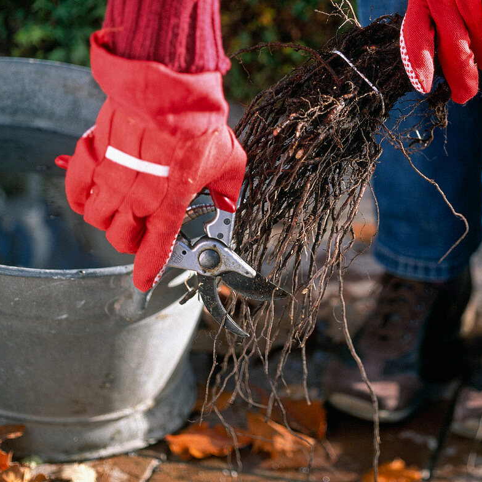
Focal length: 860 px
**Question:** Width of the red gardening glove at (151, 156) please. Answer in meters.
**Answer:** Approximately 0.139 meters.

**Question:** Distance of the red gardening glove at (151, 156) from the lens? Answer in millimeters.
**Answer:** Somewhere near 647 millimeters.

